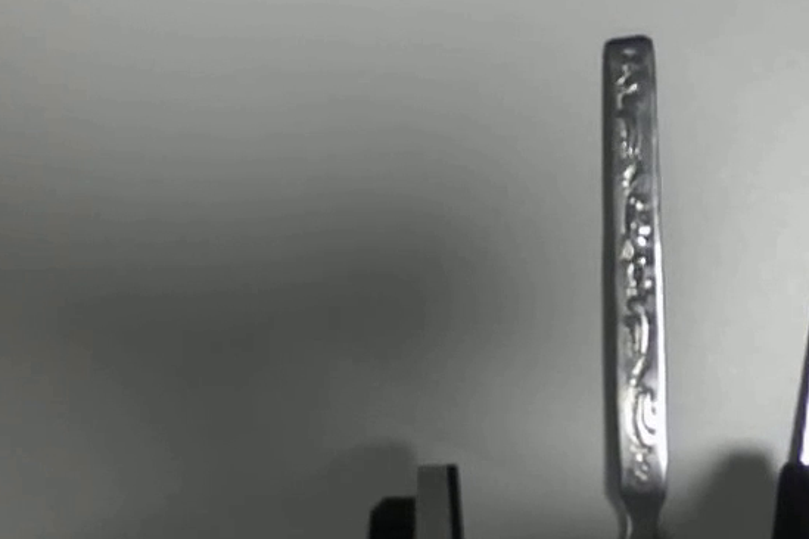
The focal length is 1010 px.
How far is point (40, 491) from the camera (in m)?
0.184
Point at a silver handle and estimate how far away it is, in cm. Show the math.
Position in the image: (632, 181)
Opposite edges: (628, 37), (641, 501)
Apparent size = √((641 − 628)² + (501 − 37)²) = 464 px
Real size ≈ 7.9 cm
Depth = focal length × real size / apparent size = 1010 × 7.9 / 464 = 17.2 cm
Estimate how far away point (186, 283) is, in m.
0.178
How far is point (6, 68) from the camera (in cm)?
17.6
